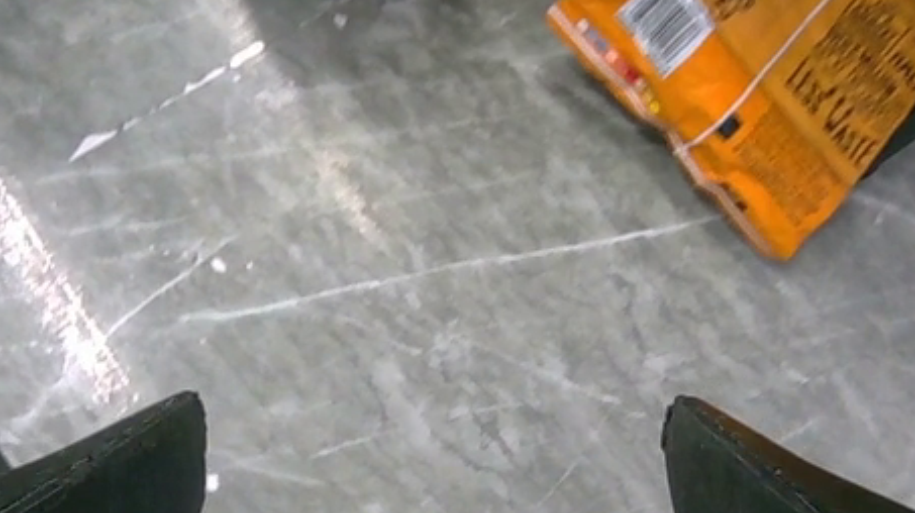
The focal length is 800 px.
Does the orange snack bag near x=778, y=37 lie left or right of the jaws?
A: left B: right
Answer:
B
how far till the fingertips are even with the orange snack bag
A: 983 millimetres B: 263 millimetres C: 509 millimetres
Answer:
B
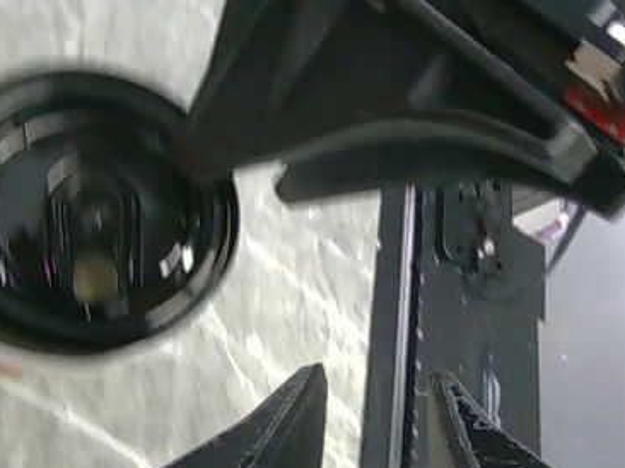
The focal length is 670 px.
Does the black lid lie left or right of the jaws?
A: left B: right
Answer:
A
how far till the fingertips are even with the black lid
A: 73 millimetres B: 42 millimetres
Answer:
A
